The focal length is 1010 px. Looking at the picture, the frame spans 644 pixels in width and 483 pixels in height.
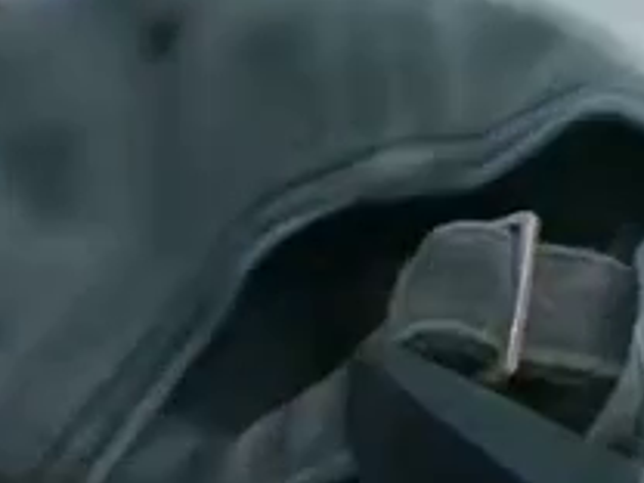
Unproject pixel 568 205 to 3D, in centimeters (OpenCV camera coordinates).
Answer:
(3.7, -0.6, 17.1)

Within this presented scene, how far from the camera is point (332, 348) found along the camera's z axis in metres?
0.162

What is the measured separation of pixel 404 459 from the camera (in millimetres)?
96

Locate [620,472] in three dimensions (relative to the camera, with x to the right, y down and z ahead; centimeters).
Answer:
(2.1, 1.7, 8.0)

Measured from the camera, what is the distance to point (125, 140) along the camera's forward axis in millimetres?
169

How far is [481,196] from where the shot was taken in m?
0.167

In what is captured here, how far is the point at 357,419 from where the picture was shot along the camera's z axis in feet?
0.355

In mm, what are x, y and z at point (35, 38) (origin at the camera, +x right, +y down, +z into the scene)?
(-53, -38, 179)

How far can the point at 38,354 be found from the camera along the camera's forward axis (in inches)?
5.45

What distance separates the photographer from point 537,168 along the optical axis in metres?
0.169

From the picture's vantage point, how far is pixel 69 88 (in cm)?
17.5

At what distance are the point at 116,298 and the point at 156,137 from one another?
0.035 m

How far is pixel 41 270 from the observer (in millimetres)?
148
